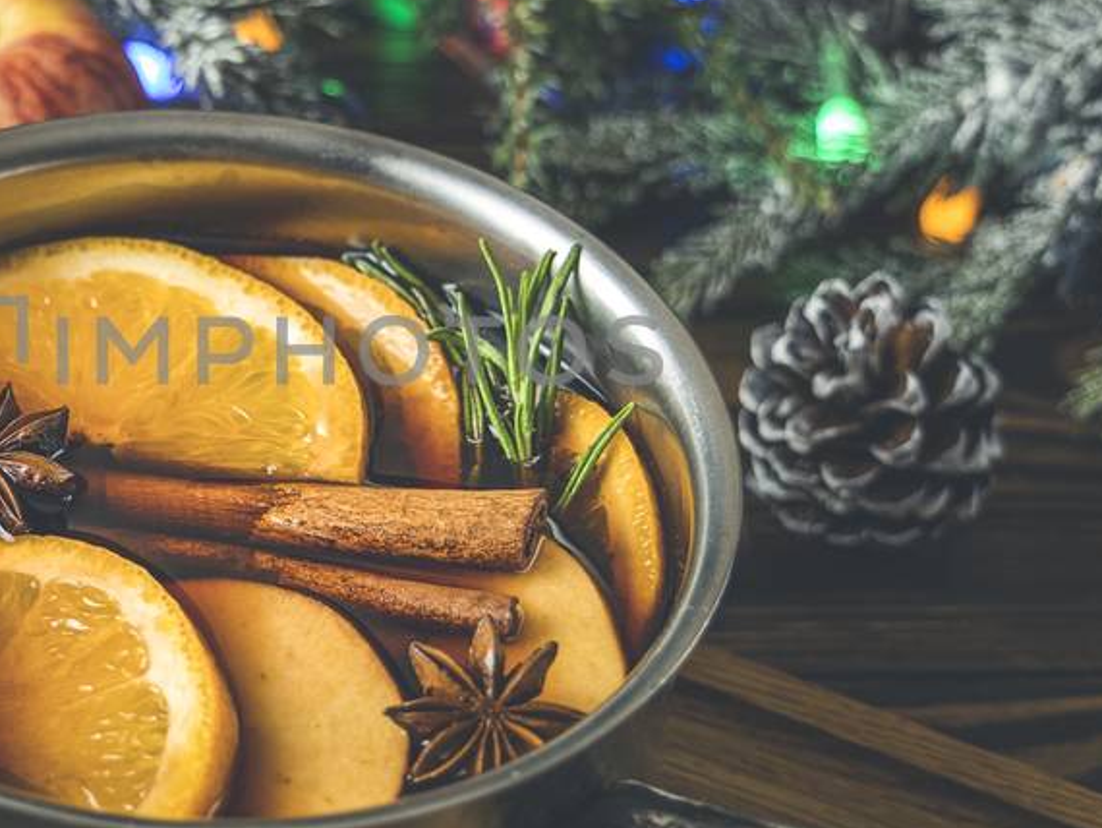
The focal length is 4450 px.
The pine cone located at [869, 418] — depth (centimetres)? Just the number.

76.3

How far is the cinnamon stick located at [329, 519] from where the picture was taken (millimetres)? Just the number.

674

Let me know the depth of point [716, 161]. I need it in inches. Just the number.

32.5

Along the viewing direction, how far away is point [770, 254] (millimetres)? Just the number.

808

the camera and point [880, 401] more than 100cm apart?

nope

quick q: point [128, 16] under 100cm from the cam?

yep

